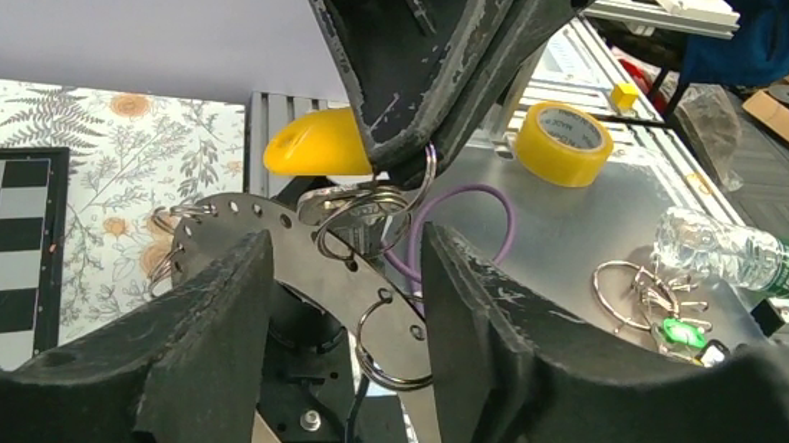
If the tape roll and the yellow-tagged key near column 316, row 141 were accidentally swapped, on which side of the tape roll would the yellow-tagged key near column 316, row 141 then be, right or left? Format: JSON
=> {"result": "right"}
If this were one lens of a stereo pair, which would show the smaller disparity between left and right images: the tape roll or the yellow-tagged key near column 316, row 141? Format: JSON
=> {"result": "the tape roll"}
If x were measured leftward from the right edge, which of the tape roll and the image centre would have the higher x, the centre or the object? Format: JSON
=> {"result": "the centre"}
Which direction, right or left, would a camera pan that heads away from the bottle near column 748, row 258? Format: JSON
=> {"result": "left"}
Which would a tape measure from the camera show a bigger reading for, the tape roll or the yellow-tagged key near column 316, row 141? Format: JSON
=> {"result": "the tape roll"}
If the image is covered over from the top downward, is the tape roll hidden before the bottle near column 748, row 258? Format: JSON
=> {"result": "yes"}
